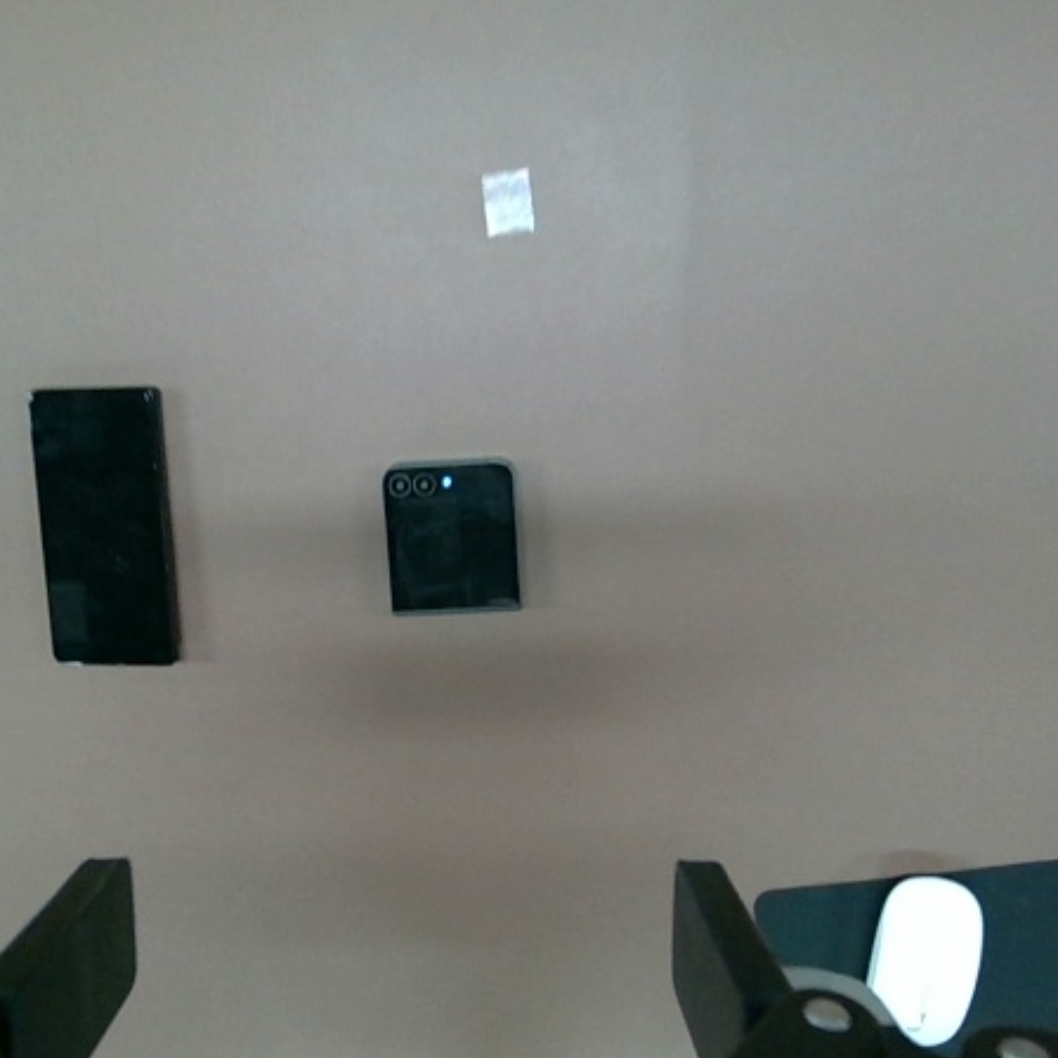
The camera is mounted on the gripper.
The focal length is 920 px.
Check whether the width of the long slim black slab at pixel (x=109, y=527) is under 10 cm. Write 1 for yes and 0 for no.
1
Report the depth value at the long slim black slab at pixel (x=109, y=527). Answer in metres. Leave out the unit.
0.505
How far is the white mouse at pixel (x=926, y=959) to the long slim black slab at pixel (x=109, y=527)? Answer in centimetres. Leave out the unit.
52.4
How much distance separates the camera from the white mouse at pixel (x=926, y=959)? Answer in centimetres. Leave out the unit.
52.1
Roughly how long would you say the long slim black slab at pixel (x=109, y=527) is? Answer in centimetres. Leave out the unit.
15.5
